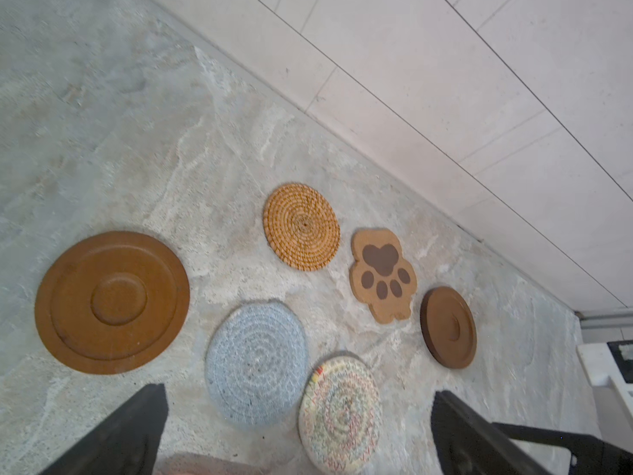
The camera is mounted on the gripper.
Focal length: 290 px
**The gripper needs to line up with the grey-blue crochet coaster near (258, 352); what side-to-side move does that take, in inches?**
left 1.5

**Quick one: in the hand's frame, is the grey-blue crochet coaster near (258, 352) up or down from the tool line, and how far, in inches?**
down 5.4

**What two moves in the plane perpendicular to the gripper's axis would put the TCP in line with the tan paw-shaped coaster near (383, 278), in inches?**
right 4.7 and down 5.6

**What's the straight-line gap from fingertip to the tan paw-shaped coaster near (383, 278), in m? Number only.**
0.323

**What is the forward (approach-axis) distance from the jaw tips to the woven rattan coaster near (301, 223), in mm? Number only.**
265

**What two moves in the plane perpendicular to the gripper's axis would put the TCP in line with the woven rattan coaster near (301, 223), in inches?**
right 0.2 and down 2.5

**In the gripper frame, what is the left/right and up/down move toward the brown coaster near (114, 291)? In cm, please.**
left 15.6 and down 6.3

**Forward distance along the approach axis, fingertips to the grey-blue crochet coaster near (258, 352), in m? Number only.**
0.146

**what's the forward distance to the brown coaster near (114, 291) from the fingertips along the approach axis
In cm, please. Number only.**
14.1

